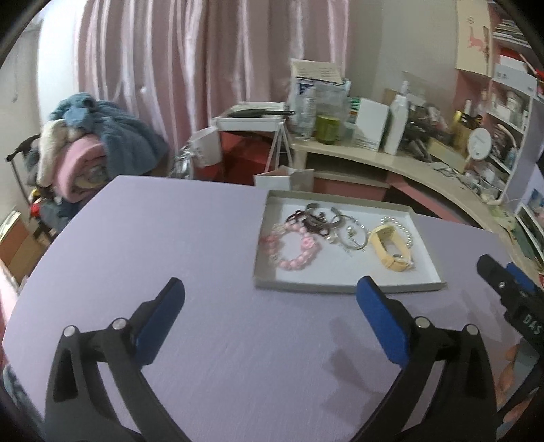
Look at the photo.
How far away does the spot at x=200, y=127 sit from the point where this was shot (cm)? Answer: The spot at x=200, y=127 sits about 93 centimeters away.
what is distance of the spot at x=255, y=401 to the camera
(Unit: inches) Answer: It's 6 inches away.
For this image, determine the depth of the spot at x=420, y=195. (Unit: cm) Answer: I'd say 61 centimeters.
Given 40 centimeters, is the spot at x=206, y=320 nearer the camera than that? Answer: Yes.
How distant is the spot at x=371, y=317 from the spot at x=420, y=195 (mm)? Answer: Looks like 725 millimeters.
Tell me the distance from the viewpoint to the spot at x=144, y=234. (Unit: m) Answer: 0.31 meters.
